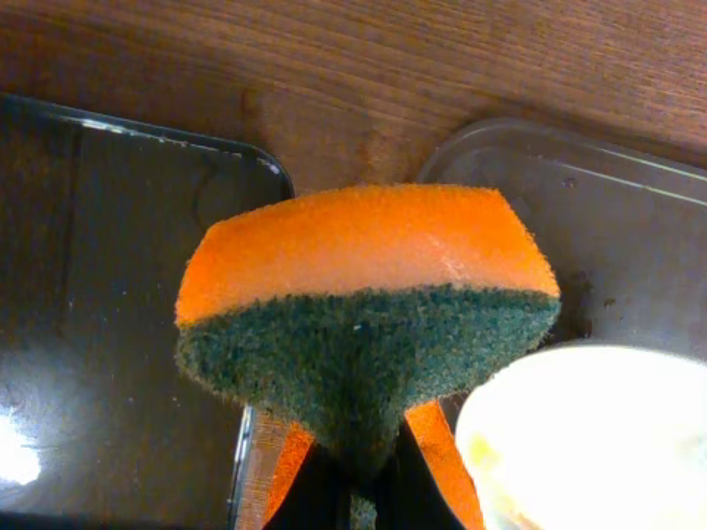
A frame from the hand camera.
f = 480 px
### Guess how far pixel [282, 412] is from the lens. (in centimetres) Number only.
7.5

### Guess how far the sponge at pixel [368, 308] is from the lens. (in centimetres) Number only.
6.2

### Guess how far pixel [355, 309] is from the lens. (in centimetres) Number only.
6.2

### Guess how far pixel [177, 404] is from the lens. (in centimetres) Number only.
28.0

